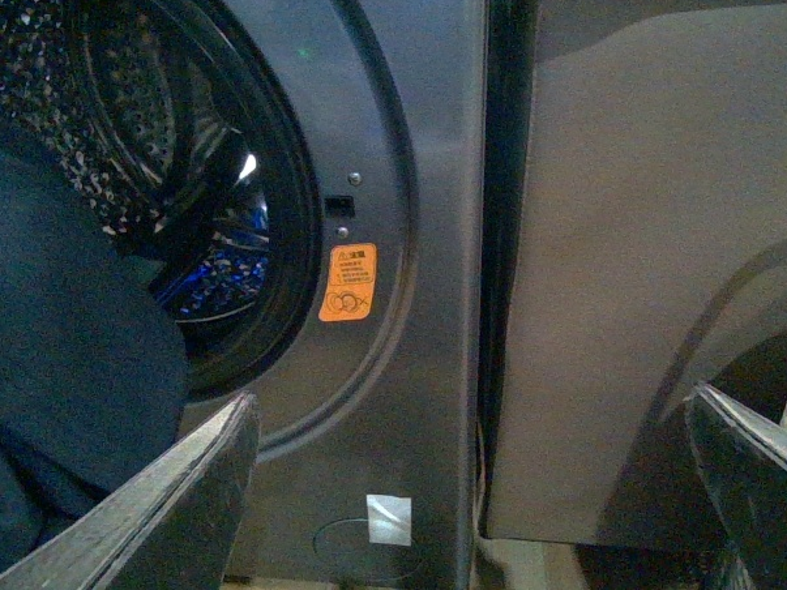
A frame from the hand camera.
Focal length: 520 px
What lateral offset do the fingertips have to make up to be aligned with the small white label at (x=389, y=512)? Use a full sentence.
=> For the fingers to line up with the small white label at (x=389, y=512), the hand should shift 0.034 m left.
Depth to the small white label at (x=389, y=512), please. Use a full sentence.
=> Along the camera's viewing axis, the small white label at (x=389, y=512) is 0.462 m out.
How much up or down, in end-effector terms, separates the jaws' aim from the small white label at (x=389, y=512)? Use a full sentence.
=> According to the wrist camera, the small white label at (x=389, y=512) sits relative to the claw's center line at 0.339 m down.
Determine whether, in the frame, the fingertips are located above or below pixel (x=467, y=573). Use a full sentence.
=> In the frame, the fingertips are above pixel (x=467, y=573).
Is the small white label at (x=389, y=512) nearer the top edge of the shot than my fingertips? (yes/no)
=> No.
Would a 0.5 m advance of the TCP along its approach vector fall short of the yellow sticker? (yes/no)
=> No
